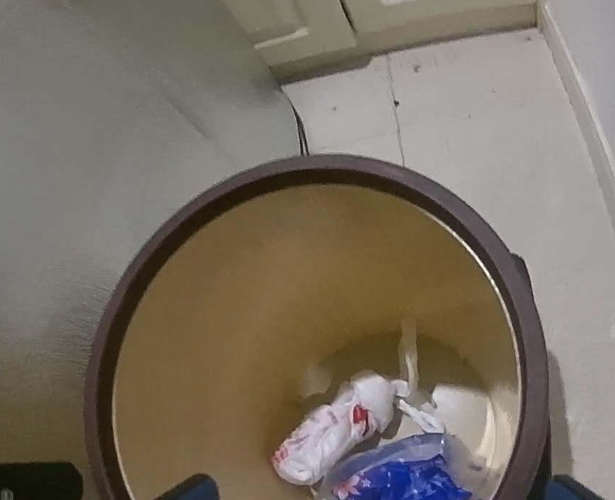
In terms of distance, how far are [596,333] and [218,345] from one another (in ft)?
1.834

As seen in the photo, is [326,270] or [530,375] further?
[326,270]

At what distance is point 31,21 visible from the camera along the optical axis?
1.330 feet

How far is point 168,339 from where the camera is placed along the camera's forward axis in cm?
33.5

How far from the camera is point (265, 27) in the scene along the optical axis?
93.2 centimetres

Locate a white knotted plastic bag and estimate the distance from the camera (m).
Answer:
(336, 430), 0.438 m

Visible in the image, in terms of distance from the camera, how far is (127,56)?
21.03 inches

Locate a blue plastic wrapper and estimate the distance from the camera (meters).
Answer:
(400, 491), 0.406 meters

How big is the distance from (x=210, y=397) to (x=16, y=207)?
212 mm

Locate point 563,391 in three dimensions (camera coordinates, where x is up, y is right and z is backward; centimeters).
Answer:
(-18.8, 35.3, -65.5)

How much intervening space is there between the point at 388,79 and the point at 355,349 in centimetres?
68.0

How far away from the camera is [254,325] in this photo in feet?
1.310

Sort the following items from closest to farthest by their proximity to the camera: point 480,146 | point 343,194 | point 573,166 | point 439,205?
1. point 439,205
2. point 343,194
3. point 573,166
4. point 480,146

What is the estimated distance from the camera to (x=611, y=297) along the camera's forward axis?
683 mm

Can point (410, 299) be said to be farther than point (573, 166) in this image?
No

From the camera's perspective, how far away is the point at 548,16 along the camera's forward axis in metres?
0.845

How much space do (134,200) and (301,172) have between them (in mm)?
273

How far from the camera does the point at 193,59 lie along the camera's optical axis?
0.668 m

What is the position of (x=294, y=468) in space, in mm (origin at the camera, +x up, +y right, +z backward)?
(-182, -14, -420)
